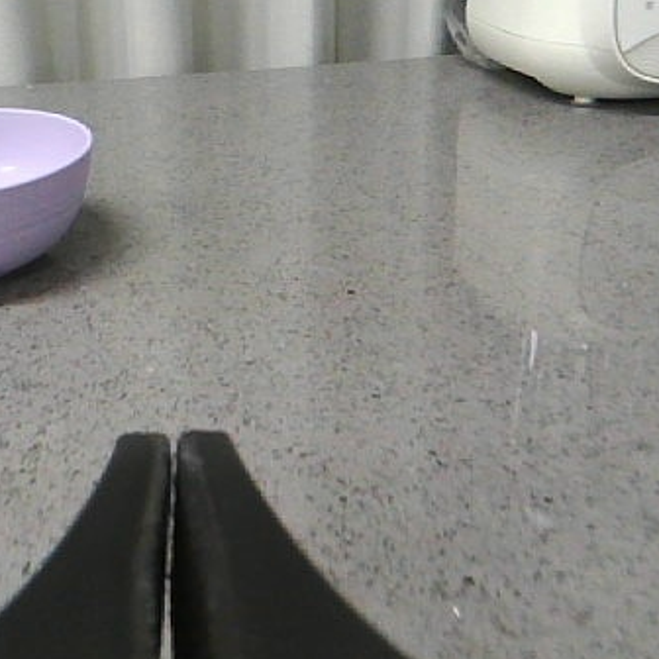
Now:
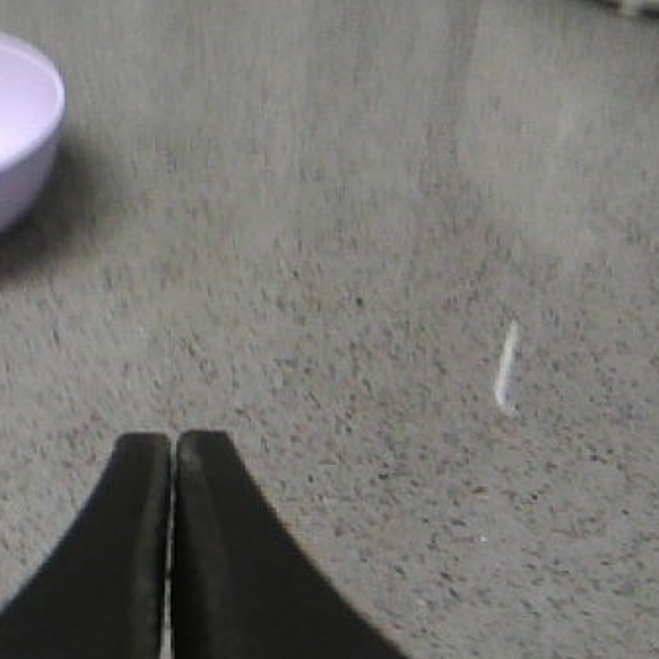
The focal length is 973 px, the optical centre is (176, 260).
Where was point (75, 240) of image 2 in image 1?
[104, 265]
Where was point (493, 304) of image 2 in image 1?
[468, 289]
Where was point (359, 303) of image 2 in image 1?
[351, 292]
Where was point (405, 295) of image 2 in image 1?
[390, 287]
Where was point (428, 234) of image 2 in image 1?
[410, 248]
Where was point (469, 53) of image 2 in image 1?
[443, 136]
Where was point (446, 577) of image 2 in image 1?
[431, 460]
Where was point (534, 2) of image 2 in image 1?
[498, 101]
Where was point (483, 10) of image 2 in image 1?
[454, 109]
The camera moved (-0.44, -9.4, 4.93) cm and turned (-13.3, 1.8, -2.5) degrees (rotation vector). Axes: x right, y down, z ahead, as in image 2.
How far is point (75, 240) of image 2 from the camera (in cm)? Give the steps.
In image 1: (104, 265)
Lens distortion: small
With the camera's turn undone = (104, 265) rotated by (13.3, -1.8, 2.5) degrees = (76, 31)
Parallax in y = 31 - 240 = -209 px
Pixels from centre = 31 - 260 = -229 px
Depth = (focal length * move down - pixels from centre * move ahead) / parallax = (973 * (-9.4) - (-229) * 4.93) / (-209) = (-9146.2 - (-1128.97)) / (-209) = -8017.23 / (-209) = 38.4 cm
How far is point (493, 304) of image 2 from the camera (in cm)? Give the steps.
In image 1: (468, 289)
Lens distortion: small
With the camera's turn undone = (468, 289) rotated by (13.3, -1.8, 2.5) degrees = (443, 74)
Parallax in y = 74 - 304 = -230 px
Pixels from centre = 74 - 260 = -186 px
Depth = (focal length * move down - pixels from centre * move ahead) / parallax = (973 * (-9.4) - (-186) * 4.93) / (-230) = (-9146.2 - (-916.98)) / (-230) = -8229.22 / (-230) = 35.8 cm
